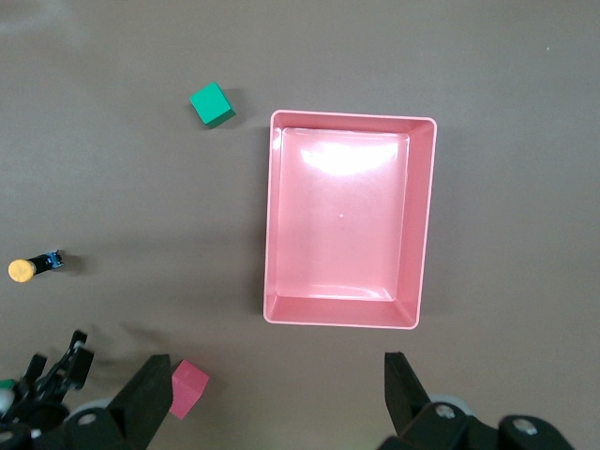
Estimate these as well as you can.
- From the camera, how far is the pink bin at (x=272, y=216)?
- 60.0cm.
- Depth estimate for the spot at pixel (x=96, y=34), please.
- 60.6cm.
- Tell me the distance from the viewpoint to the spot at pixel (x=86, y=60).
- 61.2cm.
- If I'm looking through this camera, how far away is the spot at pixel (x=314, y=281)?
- 65.8cm.
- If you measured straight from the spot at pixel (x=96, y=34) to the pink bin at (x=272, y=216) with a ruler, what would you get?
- 42.8cm.
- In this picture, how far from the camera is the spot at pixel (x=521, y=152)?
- 62.2cm.
